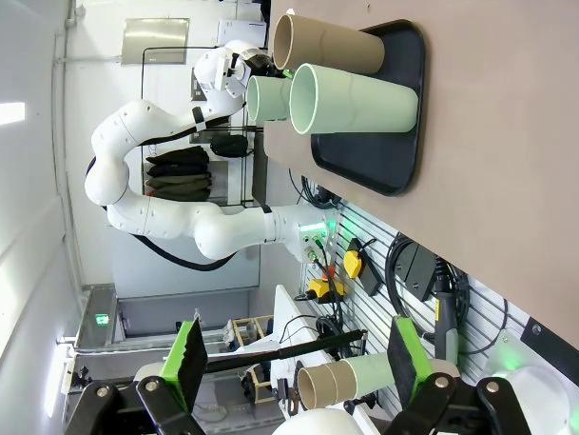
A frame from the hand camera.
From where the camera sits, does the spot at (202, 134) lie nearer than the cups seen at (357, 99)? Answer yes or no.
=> no
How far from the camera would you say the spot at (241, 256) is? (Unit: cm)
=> around 445.1 cm
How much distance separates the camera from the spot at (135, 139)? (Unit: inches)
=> around 31.0 in
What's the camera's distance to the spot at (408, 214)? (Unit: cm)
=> around 47.2 cm
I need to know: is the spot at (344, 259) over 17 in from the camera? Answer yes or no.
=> yes
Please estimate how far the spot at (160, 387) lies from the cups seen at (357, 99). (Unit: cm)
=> around 37.4 cm
